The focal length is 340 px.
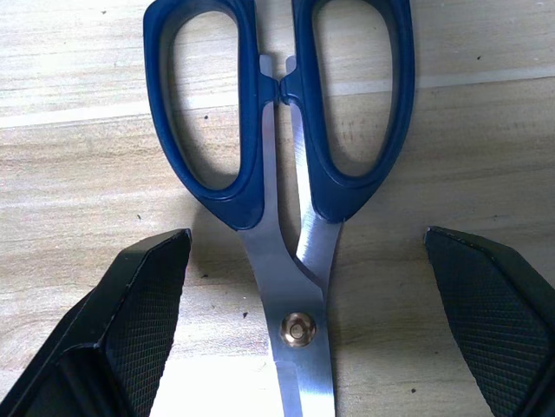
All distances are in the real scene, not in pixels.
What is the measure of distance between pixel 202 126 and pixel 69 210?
5.4 centimetres

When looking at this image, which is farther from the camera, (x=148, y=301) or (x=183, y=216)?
(x=183, y=216)

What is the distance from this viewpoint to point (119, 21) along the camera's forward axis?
0.123 metres

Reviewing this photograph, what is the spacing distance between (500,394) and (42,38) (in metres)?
0.173

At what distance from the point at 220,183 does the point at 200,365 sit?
0.192 ft

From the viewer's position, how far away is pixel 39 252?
11.6cm

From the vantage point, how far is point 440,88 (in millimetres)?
112

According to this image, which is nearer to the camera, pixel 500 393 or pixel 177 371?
pixel 500 393

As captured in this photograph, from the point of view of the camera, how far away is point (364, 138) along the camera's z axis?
112 mm

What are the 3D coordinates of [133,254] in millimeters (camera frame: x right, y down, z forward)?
(-31, 10, 75)

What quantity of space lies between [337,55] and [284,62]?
0.72 inches

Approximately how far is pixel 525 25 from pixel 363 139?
0.068 metres

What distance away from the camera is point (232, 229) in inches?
4.39

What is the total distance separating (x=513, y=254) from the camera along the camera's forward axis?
0.074 metres

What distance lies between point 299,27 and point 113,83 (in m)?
0.068

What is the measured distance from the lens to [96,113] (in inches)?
4.72

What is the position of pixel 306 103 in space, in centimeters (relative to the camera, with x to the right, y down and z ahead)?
(1.0, -3.3, 10.7)

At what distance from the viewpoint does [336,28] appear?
4.61 inches

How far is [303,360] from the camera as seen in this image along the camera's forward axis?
103 millimetres

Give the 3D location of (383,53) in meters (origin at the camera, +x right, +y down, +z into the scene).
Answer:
(0.036, -0.053, 0.115)
